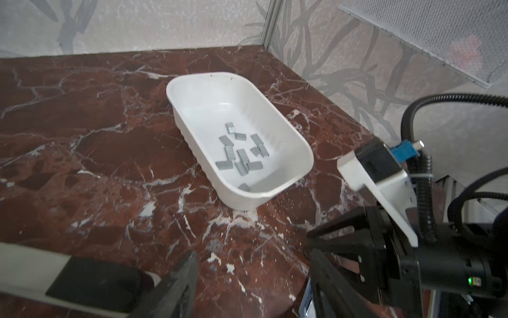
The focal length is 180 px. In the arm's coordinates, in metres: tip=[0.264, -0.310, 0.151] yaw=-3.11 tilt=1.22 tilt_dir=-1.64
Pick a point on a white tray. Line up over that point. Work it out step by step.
White tray: pixel (170, 91)
Spot straight below the gripper: (216, 298)
Error right in the image ≈ -0.111 m
Error up in the image ≈ 0.233 m
Image right, in the arm's axes = (cos(yaw), sin(yaw)) = (cos(-3.11), sin(-3.11)) = (-1.000, -0.032)
Image up, in the arm's axes = (-sin(yaw), cos(yaw)) = (0.032, -1.000)
Move = error right × image right + error up × image up = -0.111 × (-1.000, -0.032) + 0.233 × (0.032, -1.000) = (0.118, -0.229) m
New position = tip + move = (0.264, -0.310) + (0.118, -0.229) = (0.382, -0.539) m
Distance to move = √(0.118² + (-0.229)²) = 0.258 m
Lined up to begin with (within 0.02 m)? 0.258 ≥ 0.02, so no
